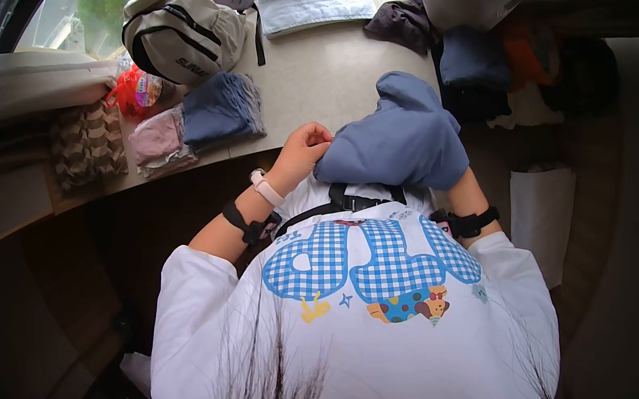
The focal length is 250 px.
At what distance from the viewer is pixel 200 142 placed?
2.440 feet

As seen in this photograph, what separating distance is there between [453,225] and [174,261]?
0.418 m

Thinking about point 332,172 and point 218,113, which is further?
point 218,113

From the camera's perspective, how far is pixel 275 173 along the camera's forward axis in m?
0.335

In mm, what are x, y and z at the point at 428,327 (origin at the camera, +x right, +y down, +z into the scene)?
(85, 100, 162)

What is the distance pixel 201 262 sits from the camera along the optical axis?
0.266m

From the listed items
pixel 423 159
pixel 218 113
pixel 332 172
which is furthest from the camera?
pixel 218 113

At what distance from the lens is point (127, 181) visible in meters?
0.870

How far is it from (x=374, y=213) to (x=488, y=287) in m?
0.175

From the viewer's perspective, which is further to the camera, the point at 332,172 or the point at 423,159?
the point at 332,172

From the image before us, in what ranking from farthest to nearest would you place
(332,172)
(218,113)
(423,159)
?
(218,113)
(332,172)
(423,159)

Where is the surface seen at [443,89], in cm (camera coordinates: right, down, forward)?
(40.3, -36.1, 67.9)

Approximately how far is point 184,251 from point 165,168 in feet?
2.223

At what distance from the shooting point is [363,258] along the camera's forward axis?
0.697 ft

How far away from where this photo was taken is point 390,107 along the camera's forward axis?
14.54 inches

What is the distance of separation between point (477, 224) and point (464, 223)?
2.1 cm

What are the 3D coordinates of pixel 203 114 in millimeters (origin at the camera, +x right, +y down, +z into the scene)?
(-372, -274, 702)

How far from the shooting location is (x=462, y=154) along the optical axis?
30.5cm

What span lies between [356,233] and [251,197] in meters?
0.159

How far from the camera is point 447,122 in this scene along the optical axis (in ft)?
0.947

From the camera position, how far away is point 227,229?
1.066 ft

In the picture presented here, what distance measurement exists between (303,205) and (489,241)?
0.298m
